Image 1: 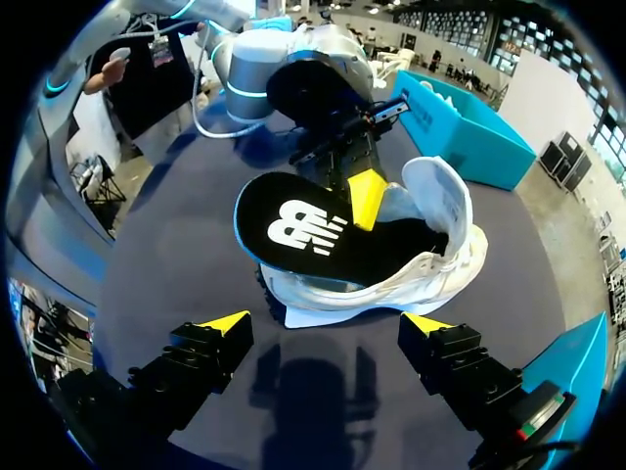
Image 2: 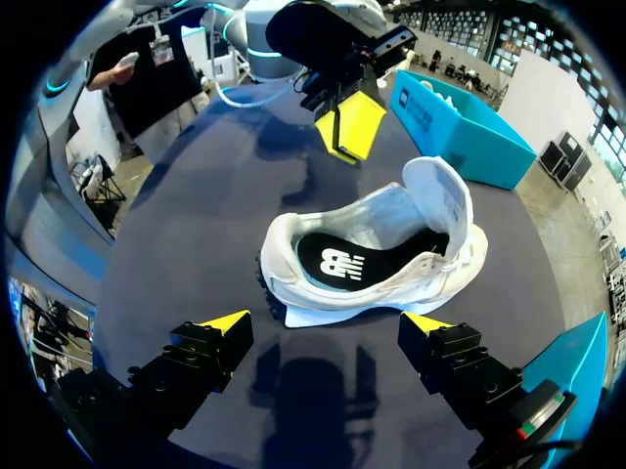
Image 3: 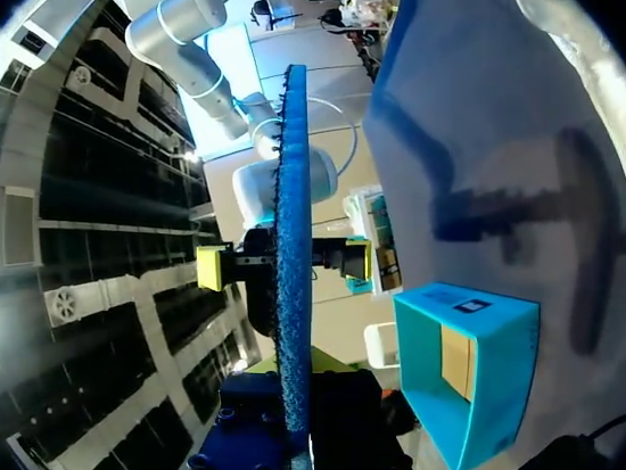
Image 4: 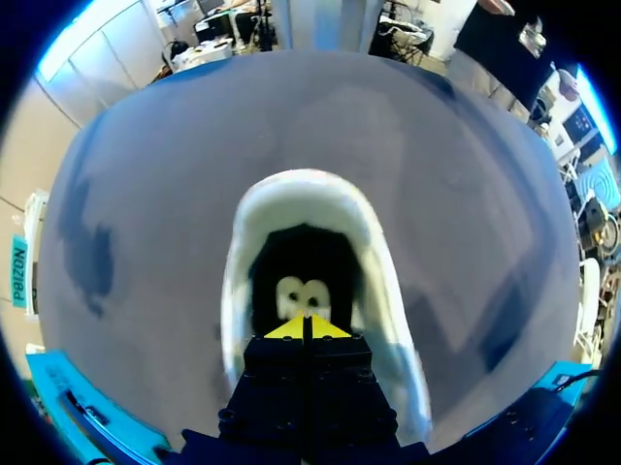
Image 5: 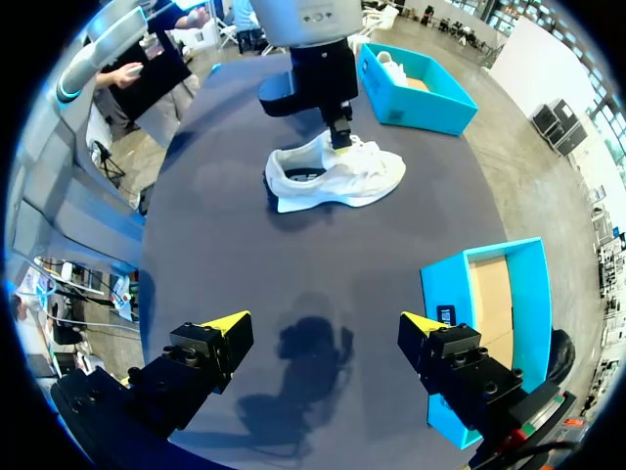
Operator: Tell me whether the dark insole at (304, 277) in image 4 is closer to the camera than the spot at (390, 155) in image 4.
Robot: yes
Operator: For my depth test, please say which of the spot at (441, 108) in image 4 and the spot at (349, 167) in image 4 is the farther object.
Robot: The spot at (441, 108) in image 4 sits farther back.
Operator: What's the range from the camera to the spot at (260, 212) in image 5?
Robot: The spot at (260, 212) in image 5 sits about 400 mm away.
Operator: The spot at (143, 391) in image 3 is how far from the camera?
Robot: Looks like 2947 mm.
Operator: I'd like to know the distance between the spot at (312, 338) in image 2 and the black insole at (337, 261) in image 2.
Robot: Approximately 95 mm.
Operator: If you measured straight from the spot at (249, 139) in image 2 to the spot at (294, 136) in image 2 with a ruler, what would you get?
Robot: roughly 99 mm
